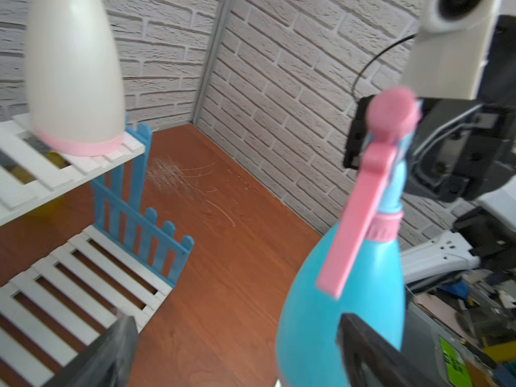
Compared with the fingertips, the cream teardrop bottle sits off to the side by 0.138 metres left.
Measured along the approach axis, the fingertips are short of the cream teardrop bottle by 0.144 metres.
